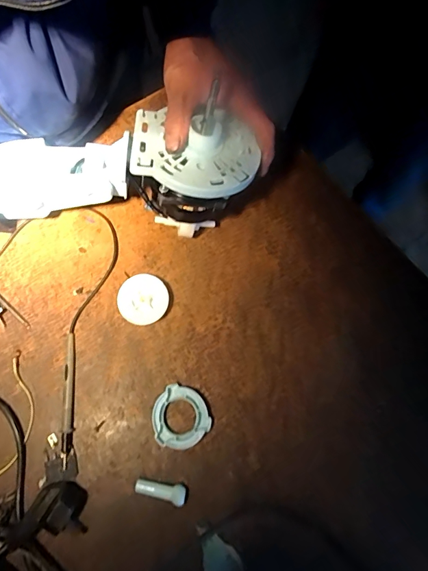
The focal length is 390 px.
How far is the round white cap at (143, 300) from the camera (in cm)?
42.2
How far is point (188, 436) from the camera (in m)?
0.372
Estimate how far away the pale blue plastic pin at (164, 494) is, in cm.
35.5
